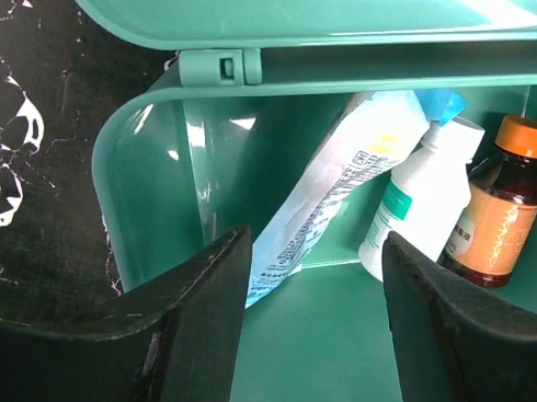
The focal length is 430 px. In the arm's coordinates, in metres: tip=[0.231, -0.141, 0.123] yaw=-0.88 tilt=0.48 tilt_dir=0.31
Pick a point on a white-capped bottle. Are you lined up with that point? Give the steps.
White-capped bottle: at (426, 197)
Going straight down, the gripper lands at: (302, 204)
Gap right in the image ≈ 0.072 m
Gap up in the image ≈ -0.021 m
Image right, in the arm's axes = (cos(yaw), sin(yaw)) = (cos(-0.88), sin(-0.88)) = (0.637, -0.771)
Image up, in the arm's axes = (-sin(yaw), cos(yaw)) = (0.771, 0.637)
Move = gap right * image right + gap up * image up = 0.072 * (0.637, -0.771) + (-0.021) * (0.771, 0.637) = (0.030, -0.069) m
Goal = tip + move = (0.231, -0.141) + (0.030, -0.069) = (0.261, -0.210) m
Length of the move = sqrt(0.030^2 + (-0.069)^2) = 0.075 m
Lined up (within 0.02 m)? 0.075 >= 0.02, so no
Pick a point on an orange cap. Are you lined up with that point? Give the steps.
Orange cap: at (523, 137)
Going straight down, the gripper lands at: (302, 204)
Gap right in the image ≈ 0.128 m
Gap up in the image ≈ 0.007 m
Image right, in the arm's axes = (cos(yaw), sin(yaw)) = (cos(-0.88), sin(-0.88)) = (0.637, -0.771)
Image up, in the arm's axes = (-sin(yaw), cos(yaw)) = (0.771, 0.637)
Move = gap right * image right + gap up * image up = 0.128 * (0.637, -0.771) + 0.007 * (0.771, 0.637) = (0.087, -0.094) m
Goal = tip + move = (0.231, -0.141) + (0.087, -0.094) = (0.318, -0.235) m
Length of the move = sqrt(0.087^2 + (-0.094)^2) = 0.128 m
Lined up (within 0.02 m)? 0.128 >= 0.02, so no
